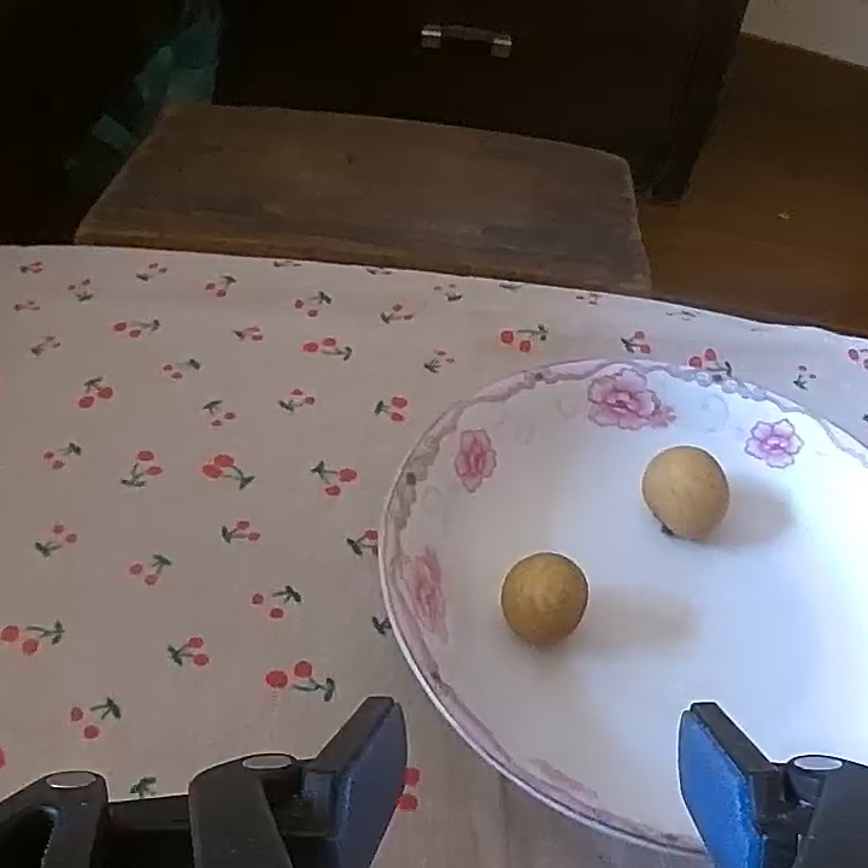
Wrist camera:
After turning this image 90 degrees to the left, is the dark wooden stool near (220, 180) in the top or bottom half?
Bottom.
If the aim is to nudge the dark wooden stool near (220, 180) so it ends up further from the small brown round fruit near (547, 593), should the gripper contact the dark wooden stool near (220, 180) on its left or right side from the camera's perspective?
Right.
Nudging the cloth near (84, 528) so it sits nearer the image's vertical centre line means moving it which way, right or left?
Right.
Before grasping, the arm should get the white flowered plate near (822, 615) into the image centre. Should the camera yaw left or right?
Right.
